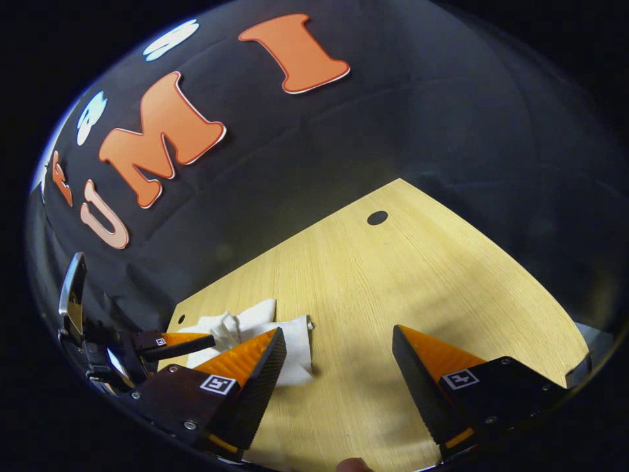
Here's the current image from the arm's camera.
Farther one, the spot at pixel (295, 316) or the spot at pixel (220, 183)?
Options: the spot at pixel (220, 183) | the spot at pixel (295, 316)
the spot at pixel (220, 183)
From the camera's viewpoint, is the spot at pixel (274, 157) closer in than the spot at pixel (291, 200)?
Options: No | Yes
Yes
Which is closer to where the photo was taken from, the spot at pixel (282, 200) or the spot at pixel (428, 257)?
Options: the spot at pixel (282, 200) | the spot at pixel (428, 257)
the spot at pixel (428, 257)
Where along the depth axis is the spot at pixel (340, 332), counting from the camera?
Options: 59.9 centimeters | 27.9 centimeters
27.9 centimeters
If you stretched a string from the spot at pixel (220, 183) straight to the spot at pixel (291, 200), how long would it be?
Options: 13.2 centimeters | 19.4 centimeters
19.4 centimeters
So how far is the spot at pixel (282, 200) from the spot at pixel (340, 332)?
Options: 39.5 centimeters | 26.8 centimeters
39.5 centimeters
Next, the distance between the spot at pixel (428, 257) and the spot at pixel (295, 316).
Options: 97.5 centimeters | 50.2 centimeters | 25.8 centimeters | 13.3 centimeters
25.8 centimeters
